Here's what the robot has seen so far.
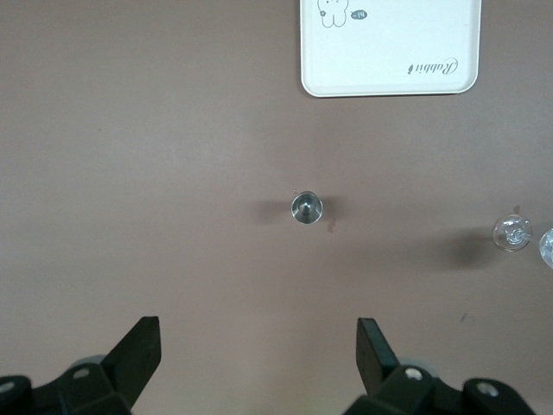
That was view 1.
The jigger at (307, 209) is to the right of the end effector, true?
yes

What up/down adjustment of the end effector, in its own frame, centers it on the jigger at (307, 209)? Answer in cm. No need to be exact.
About 3 centimetres up.

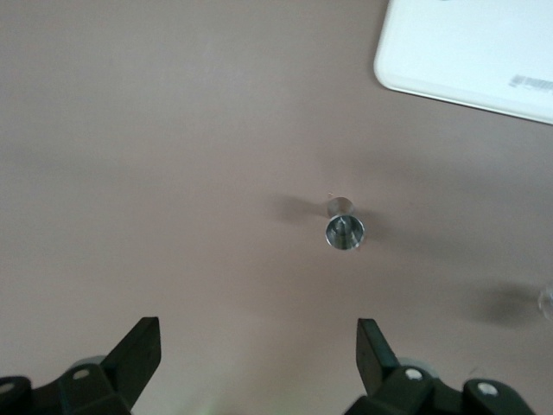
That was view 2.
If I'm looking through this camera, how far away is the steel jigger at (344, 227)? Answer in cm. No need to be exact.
Roughly 42 centimetres from the viewpoint.

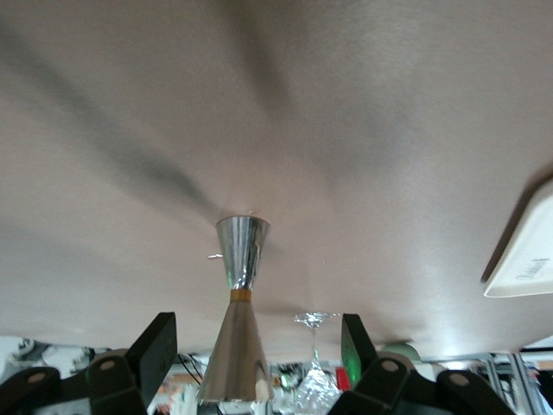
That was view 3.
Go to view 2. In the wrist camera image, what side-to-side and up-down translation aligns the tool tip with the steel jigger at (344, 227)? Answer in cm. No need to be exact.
Slide 9 centimetres to the right and 2 centimetres up.

